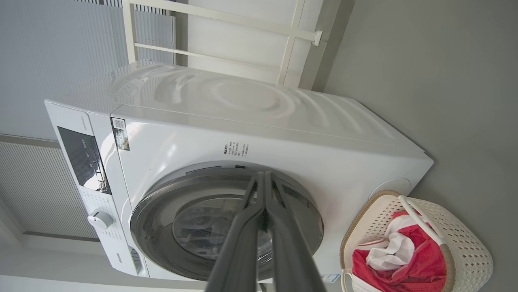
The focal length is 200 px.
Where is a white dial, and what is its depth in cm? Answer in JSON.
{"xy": [99, 219], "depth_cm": 50.9}
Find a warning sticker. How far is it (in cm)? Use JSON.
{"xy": [236, 148], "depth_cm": 40.9}
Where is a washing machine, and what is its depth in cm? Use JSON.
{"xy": [171, 131], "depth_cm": 38.4}
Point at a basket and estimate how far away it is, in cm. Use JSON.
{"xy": [468, 258], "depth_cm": 29.5}
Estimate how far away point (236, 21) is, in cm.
105.4
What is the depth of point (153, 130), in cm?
38.4
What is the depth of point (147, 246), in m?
0.50
